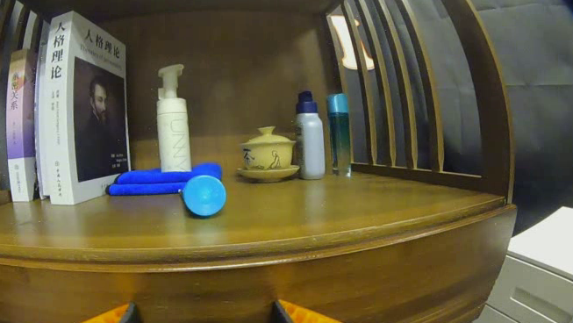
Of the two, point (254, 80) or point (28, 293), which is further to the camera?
point (254, 80)

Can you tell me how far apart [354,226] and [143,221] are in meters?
0.145

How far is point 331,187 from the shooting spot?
0.337 metres

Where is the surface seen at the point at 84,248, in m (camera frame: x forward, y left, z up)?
(0.116, 0.103, -0.053)

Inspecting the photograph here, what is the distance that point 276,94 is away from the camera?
524mm

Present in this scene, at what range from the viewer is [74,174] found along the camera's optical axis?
0.244 metres

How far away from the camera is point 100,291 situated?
0.361 feet

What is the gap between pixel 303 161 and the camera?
1.356ft

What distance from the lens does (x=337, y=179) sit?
1.344ft

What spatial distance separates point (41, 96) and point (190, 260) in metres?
0.316

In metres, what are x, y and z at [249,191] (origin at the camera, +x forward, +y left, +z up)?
(0.312, 0.040, -0.038)

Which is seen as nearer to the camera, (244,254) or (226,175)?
(244,254)

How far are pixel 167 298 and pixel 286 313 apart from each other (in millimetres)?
61

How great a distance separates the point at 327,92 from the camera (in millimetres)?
556

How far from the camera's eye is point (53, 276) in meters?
0.102

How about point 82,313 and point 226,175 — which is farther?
point 226,175

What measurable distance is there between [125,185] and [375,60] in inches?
16.24
